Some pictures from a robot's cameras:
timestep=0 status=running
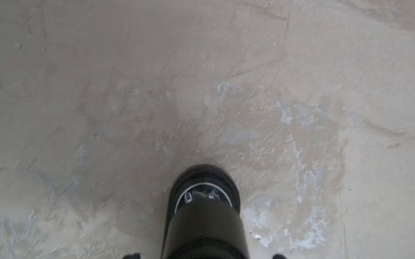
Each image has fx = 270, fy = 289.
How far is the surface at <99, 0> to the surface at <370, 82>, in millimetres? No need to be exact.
155 mm
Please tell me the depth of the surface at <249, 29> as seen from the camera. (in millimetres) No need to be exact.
144 mm
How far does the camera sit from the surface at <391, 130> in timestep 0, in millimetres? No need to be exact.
148 mm
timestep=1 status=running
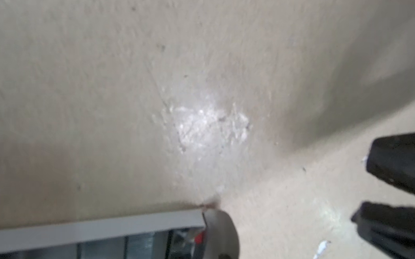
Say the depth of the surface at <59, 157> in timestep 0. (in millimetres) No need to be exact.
138 mm
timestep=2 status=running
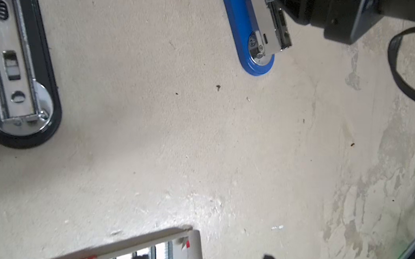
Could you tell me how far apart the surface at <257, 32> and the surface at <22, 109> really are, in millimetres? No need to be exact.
173 mm
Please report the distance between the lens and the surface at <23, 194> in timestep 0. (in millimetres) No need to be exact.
136 mm
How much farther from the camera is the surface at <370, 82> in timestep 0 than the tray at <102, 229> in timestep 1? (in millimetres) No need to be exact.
67 mm
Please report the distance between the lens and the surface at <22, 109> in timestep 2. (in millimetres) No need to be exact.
119 mm
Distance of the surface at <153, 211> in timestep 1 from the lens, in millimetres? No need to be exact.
90 mm
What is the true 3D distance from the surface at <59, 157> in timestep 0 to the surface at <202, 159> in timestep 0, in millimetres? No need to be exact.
75 mm
